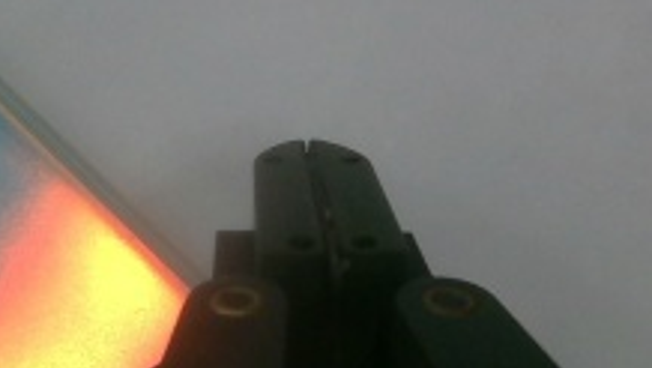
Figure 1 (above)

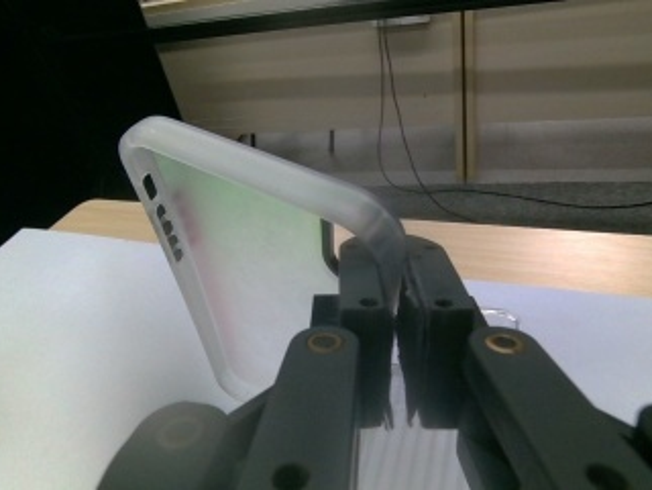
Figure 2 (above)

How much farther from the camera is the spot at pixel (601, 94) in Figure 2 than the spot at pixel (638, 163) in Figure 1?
114.0 centimeters.

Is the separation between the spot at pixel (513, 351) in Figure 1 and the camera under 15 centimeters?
Yes.

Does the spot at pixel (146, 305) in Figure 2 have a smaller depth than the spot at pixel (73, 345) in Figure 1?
No.

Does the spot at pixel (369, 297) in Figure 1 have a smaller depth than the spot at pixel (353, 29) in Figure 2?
Yes.

